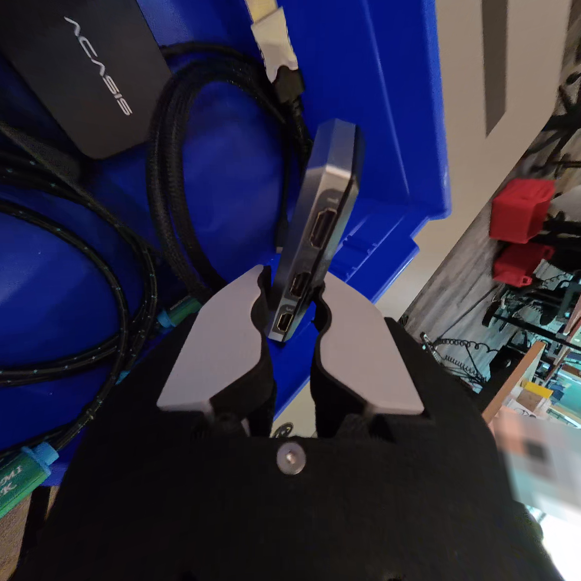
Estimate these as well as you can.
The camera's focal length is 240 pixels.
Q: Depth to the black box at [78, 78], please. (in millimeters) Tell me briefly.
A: Close to 109 millimetres.
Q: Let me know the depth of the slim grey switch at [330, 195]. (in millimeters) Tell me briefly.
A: Somewhere near 80 millimetres.
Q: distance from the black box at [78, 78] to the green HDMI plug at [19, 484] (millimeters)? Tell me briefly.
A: Approximately 185 millimetres.
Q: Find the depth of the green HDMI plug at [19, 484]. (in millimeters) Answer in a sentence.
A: That's 110 millimetres.
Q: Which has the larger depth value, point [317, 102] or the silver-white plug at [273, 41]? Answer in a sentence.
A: It would be point [317, 102].
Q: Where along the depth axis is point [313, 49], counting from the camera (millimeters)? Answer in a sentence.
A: The camera is 133 millimetres from point [313, 49].
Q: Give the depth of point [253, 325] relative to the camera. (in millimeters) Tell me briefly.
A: Close to 87 millimetres.
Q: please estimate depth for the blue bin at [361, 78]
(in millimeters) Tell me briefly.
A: Depth: 130 millimetres.
